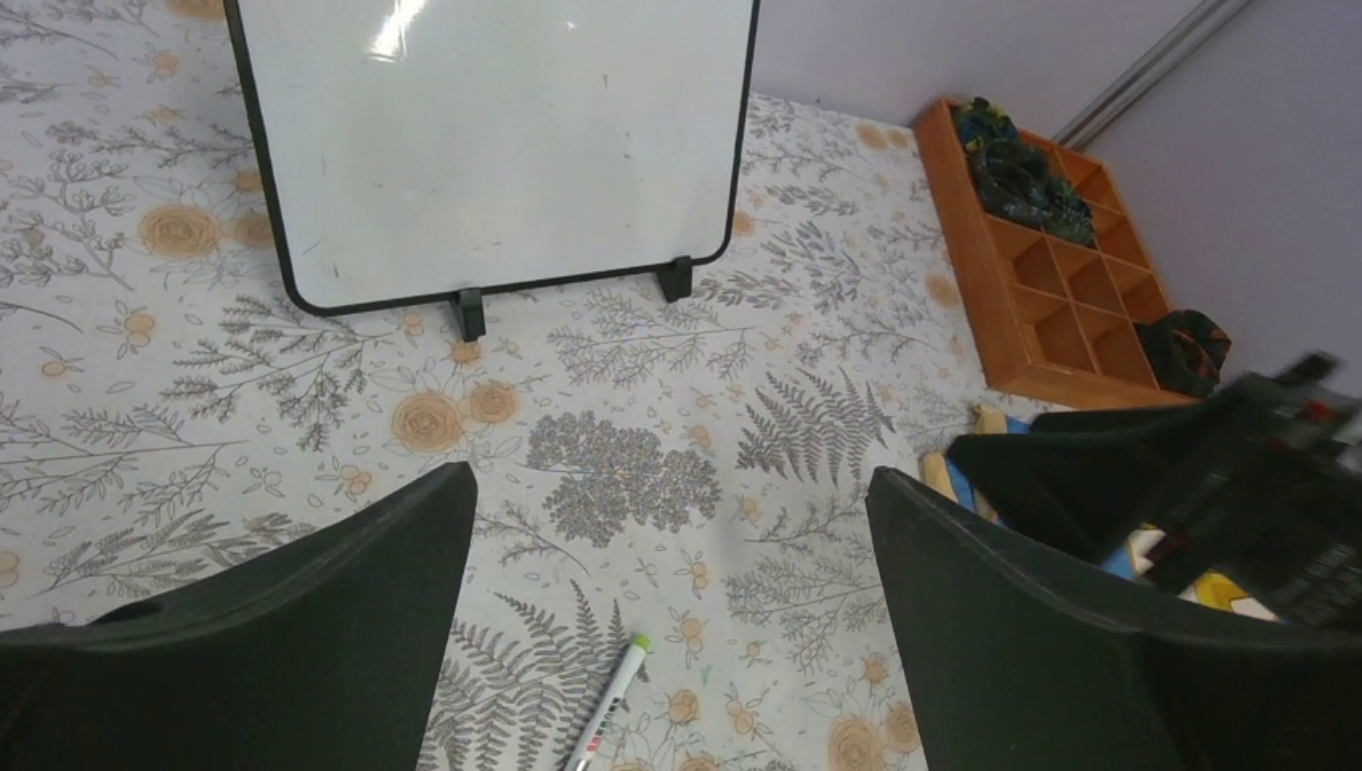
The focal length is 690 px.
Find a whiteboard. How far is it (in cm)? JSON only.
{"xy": [498, 137], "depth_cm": 39.5}
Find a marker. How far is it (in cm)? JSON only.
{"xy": [598, 723], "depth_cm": 36.0}
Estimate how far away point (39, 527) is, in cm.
31.0
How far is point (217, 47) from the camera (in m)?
0.468
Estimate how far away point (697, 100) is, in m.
0.451
